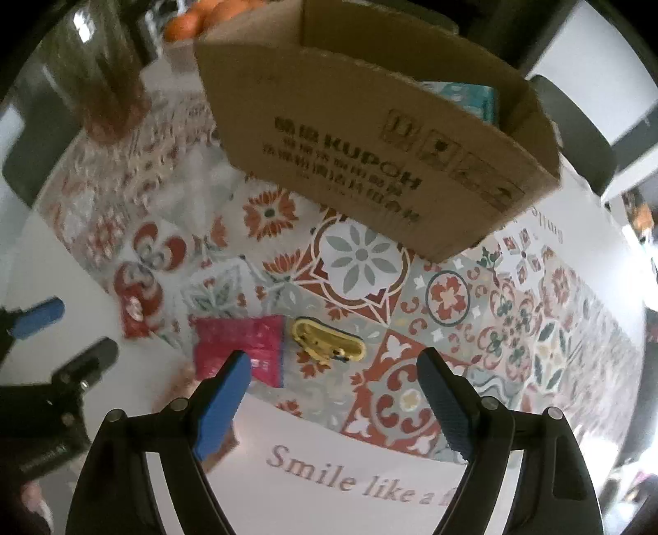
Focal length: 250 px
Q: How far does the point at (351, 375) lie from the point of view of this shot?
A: 19.7 cm.
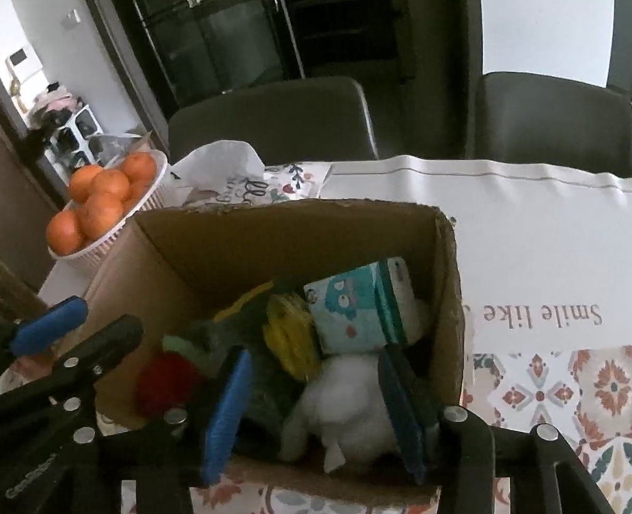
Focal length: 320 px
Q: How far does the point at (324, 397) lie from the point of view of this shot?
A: 17.5 cm.
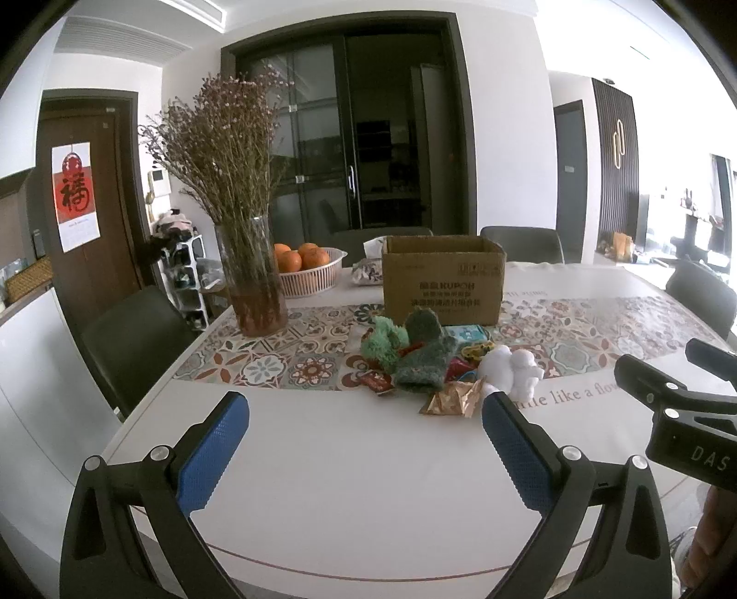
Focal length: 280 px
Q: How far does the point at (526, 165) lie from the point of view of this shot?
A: 136.9 cm.
